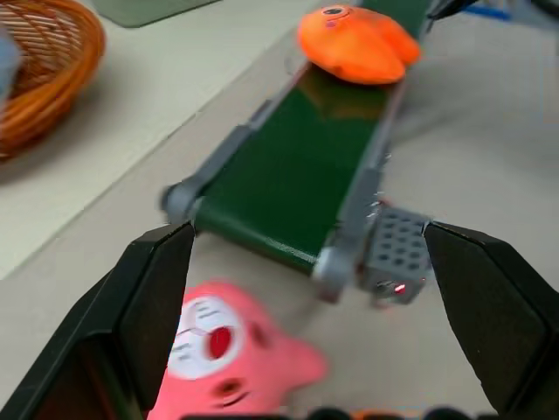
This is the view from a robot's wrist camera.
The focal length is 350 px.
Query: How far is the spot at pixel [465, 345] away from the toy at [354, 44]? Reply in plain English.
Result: approx 10.6 in
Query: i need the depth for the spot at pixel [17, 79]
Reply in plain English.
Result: Roughly 13.3 in from the viewpoint.
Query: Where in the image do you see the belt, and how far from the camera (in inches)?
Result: [300, 171], 9.0 in
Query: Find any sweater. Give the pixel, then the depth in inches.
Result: No sweater in view, so I can't say.
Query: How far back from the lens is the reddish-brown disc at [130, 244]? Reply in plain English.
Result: I'd need a view that shows the reddish-brown disc, and this one doesn't.
